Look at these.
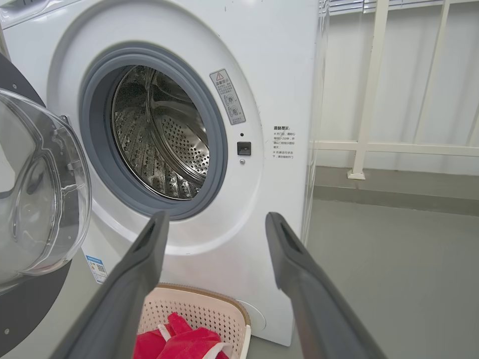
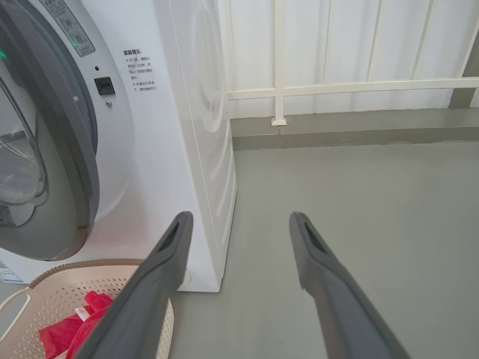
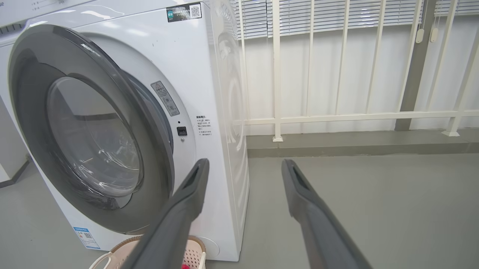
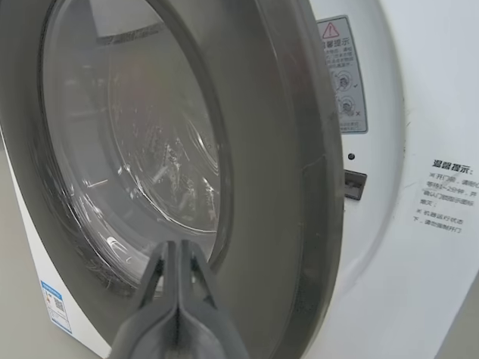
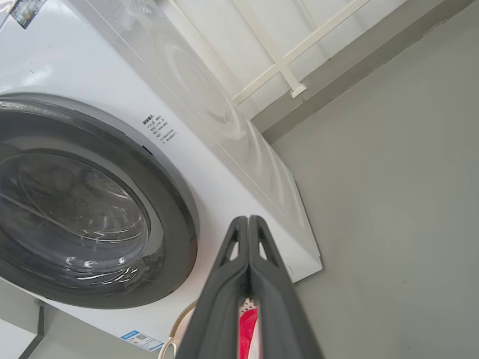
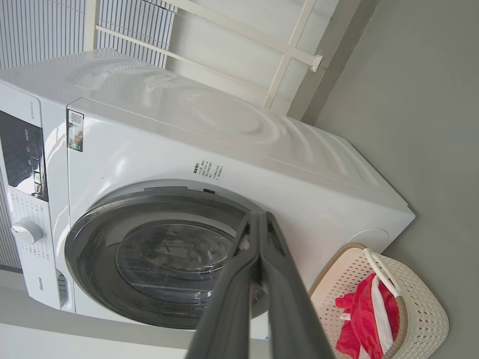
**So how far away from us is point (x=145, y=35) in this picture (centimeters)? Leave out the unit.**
105.1

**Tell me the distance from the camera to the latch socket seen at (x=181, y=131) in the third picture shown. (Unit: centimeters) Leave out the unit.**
43.5

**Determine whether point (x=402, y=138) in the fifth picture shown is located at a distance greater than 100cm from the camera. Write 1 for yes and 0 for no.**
0

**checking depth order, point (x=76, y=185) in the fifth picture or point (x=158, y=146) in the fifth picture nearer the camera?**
point (x=158, y=146) in the fifth picture

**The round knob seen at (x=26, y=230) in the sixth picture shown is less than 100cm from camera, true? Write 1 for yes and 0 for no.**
1

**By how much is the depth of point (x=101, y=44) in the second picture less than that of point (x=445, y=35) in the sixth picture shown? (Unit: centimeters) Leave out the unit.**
26.9

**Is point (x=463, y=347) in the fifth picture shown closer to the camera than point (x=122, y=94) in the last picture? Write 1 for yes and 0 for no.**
1

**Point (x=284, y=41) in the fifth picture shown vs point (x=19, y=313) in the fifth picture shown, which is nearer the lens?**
point (x=284, y=41) in the fifth picture shown

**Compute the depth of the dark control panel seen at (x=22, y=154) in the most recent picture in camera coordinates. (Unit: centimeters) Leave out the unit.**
42.3

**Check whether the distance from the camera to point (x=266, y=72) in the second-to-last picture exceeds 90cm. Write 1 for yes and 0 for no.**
1

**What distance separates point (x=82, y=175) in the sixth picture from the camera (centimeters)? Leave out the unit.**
43.6

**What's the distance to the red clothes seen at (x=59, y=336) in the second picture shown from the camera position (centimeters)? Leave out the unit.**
40.6

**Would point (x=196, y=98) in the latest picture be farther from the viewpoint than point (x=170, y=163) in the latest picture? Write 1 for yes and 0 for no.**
1

